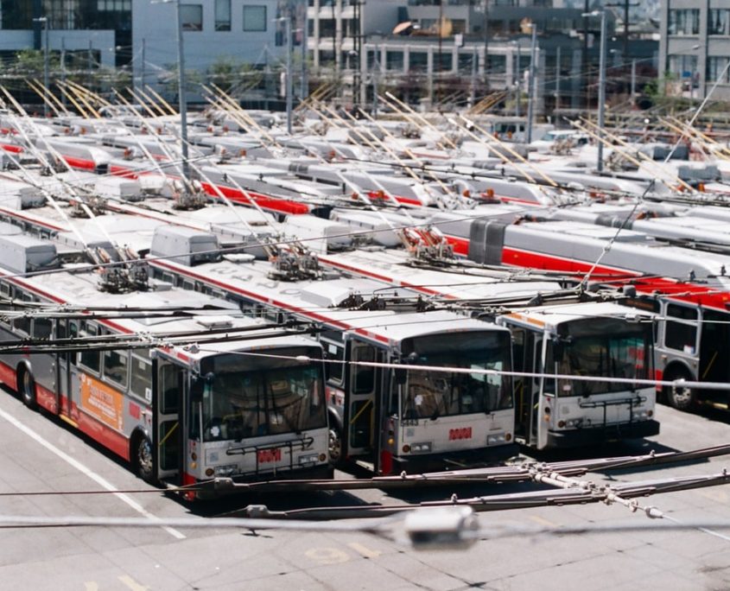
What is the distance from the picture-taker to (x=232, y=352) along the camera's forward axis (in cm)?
1501

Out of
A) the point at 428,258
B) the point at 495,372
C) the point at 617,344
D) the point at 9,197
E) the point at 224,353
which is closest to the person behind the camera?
the point at 495,372

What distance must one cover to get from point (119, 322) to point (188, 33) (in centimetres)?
6464

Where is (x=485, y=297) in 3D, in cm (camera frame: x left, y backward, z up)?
(-153, -1800, -3)

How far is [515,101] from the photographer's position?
74562 mm

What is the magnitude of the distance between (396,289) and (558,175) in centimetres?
1613

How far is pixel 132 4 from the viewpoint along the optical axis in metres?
78.2

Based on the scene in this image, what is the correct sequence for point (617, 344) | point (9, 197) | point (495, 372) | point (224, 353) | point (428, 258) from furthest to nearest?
point (9, 197) > point (428, 258) > point (617, 344) > point (224, 353) > point (495, 372)

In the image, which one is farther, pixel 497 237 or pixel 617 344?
pixel 497 237

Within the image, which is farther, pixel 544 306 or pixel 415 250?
pixel 415 250

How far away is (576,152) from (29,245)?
1087 inches

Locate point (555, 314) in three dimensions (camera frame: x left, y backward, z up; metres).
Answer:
(-2.35, -17.52, -0.23)

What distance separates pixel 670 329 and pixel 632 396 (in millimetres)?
3402

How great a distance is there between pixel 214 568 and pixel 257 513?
3870mm

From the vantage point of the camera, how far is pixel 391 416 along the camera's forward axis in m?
16.3

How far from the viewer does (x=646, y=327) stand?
18078mm

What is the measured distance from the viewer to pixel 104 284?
1878 centimetres

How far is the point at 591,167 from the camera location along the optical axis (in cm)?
3906

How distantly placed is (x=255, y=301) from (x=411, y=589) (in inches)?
261

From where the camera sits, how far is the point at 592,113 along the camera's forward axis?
230 ft

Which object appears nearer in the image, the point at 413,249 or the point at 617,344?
the point at 617,344

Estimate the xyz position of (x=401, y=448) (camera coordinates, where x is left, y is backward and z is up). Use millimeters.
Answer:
(-413, -16188, -1737)

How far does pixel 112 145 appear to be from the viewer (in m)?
46.2
